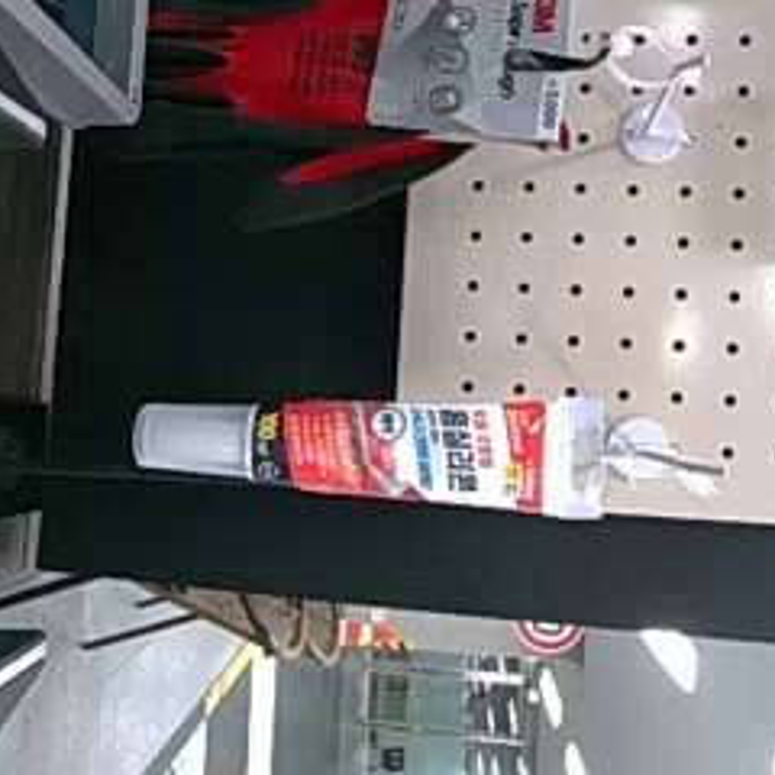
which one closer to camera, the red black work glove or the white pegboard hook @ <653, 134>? The red black work glove.
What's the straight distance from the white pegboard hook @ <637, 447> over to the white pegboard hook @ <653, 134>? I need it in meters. About 0.176 meters.
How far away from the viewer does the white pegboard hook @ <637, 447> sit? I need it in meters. About 0.382 meters.
